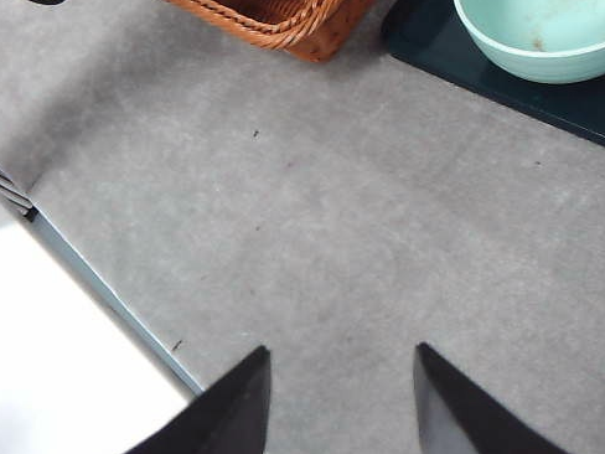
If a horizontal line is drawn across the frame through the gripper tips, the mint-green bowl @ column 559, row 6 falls above it.
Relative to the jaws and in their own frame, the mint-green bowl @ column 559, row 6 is 0.136 metres right, 0.075 metres up and 0.270 metres forward.
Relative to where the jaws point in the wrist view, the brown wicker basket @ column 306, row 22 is 0.066 metres up.
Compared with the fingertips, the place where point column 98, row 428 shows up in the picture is lower.
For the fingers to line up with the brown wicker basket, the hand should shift 0.020 metres left.
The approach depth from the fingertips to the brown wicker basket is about 0.260 metres.
